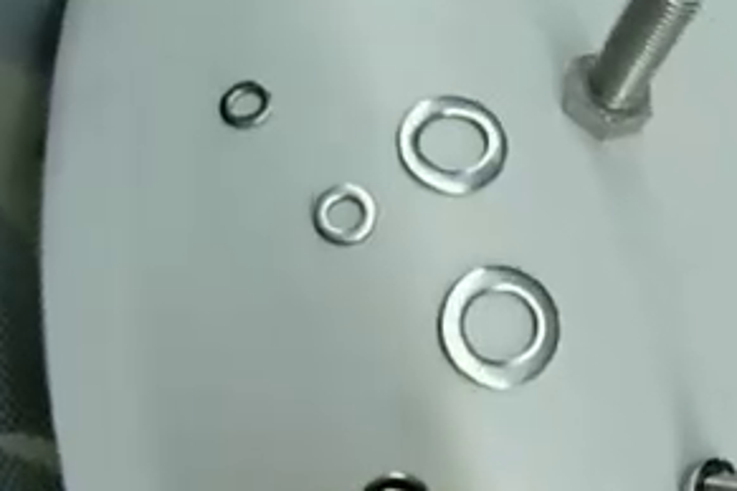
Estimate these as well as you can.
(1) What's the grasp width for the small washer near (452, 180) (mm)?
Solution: 35 mm.
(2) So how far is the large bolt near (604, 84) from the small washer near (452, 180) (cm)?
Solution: 6.1 cm.
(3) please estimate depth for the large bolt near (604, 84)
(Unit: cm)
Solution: 15.6 cm.
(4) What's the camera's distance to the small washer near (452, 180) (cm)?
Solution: 16.8 cm.
